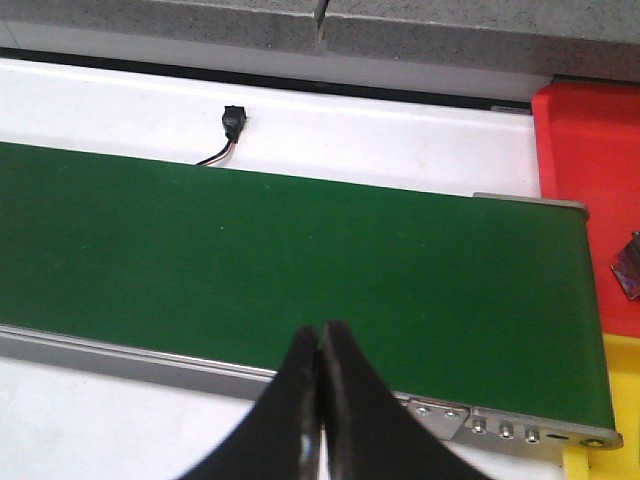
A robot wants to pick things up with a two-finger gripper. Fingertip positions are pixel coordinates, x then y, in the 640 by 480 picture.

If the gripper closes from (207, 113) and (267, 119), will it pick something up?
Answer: Yes

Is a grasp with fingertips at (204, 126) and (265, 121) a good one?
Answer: Yes

